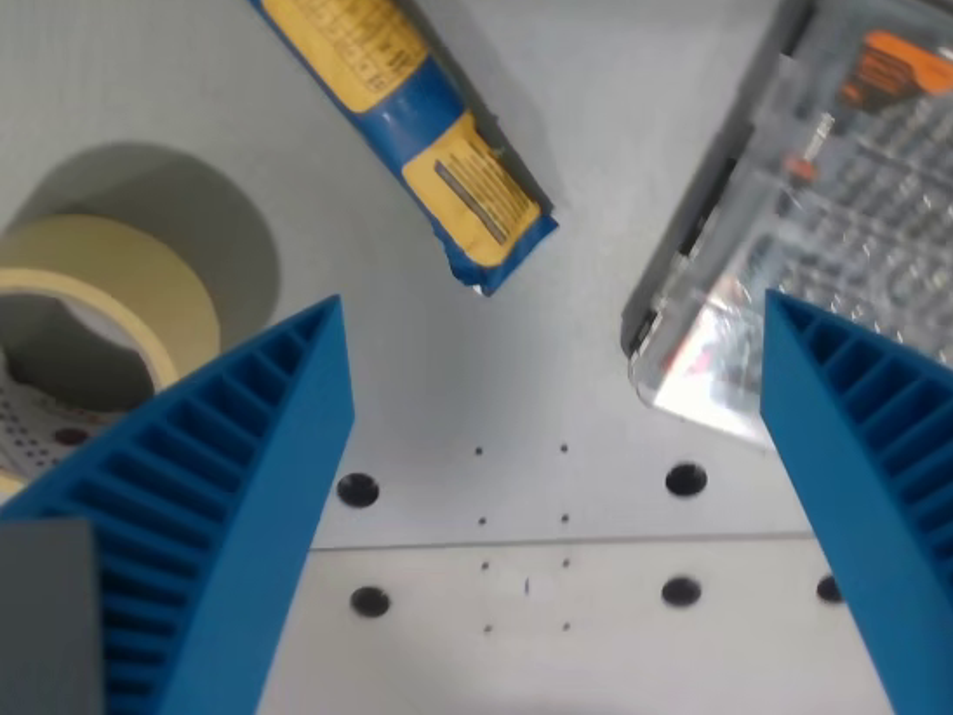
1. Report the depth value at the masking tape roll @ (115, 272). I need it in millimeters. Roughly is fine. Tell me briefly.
I'd say 367 millimetres.
